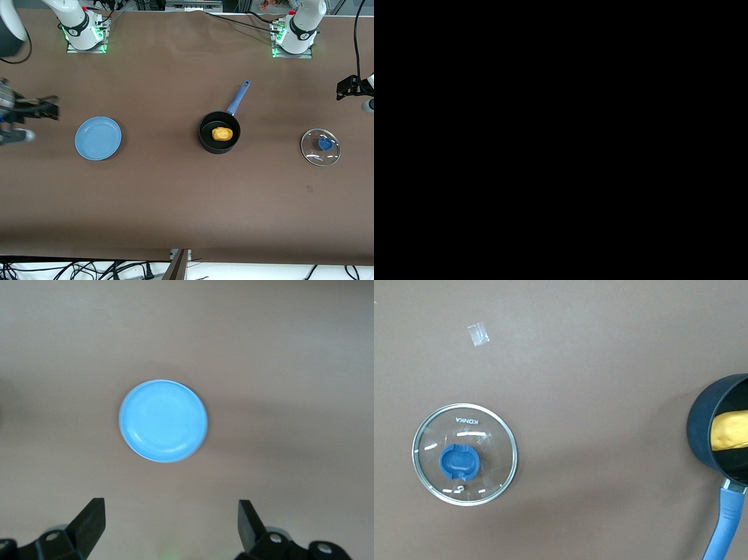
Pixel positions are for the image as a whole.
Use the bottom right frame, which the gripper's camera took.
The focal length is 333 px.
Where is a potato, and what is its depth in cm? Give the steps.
Location: (738, 429)
Edges: (735, 410), (739, 448)
Apparent size = sqrt((739 - 735)^2 + (448 - 410)^2) = 38 px
Physical size ≈ 5.8 cm
Distance = focal length * physical size / apparent size = 333 * 5.8 / 38 = 50.8 cm
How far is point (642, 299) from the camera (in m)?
0.495
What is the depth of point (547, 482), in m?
0.561
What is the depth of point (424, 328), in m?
0.501
